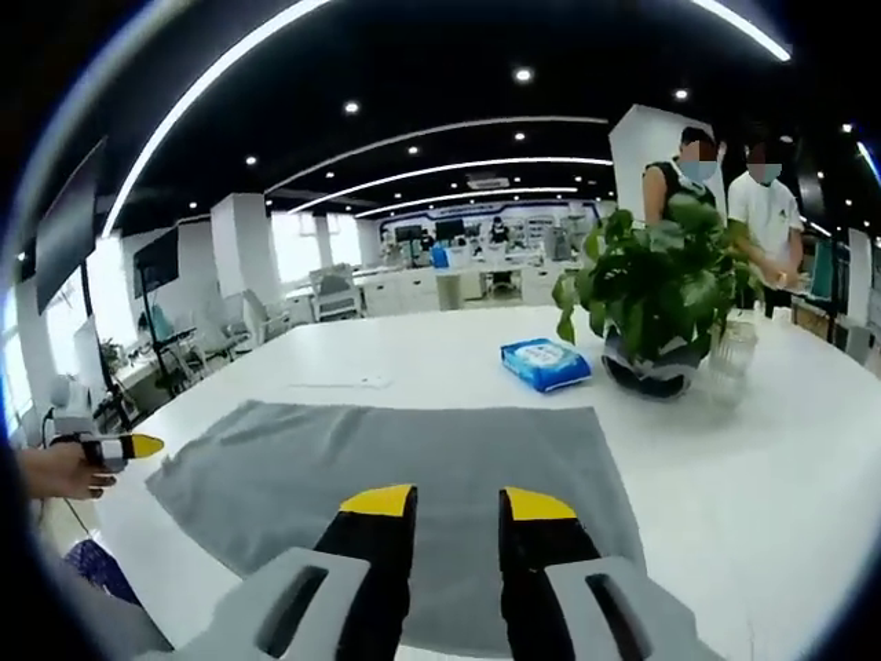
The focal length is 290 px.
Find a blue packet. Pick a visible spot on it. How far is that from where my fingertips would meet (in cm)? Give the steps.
Where the fingertips would meet: pixel (477, 473), depth ~ 12.8 cm
Blue packet: pixel (548, 365), depth ~ 48.2 cm
Forward = object depth - fingertip depth = 48.2 - 12.8 = 35.4 cm
Right of the fingertips ~ 15.2 cm
Down from the fingertips ~ -3.6 cm
Straight-line distance = sqrt(forward**2 + right**2 + down**2) = sqrt(35.4**2 + 15.2**2 + (-3.6)**2) = 38.7 cm
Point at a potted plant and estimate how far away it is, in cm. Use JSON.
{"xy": [658, 285], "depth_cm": 31.7}
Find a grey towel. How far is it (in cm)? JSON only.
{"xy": [255, 489], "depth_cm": 29.0}
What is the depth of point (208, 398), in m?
0.584
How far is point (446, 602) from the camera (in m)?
0.168
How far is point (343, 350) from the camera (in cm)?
82.3
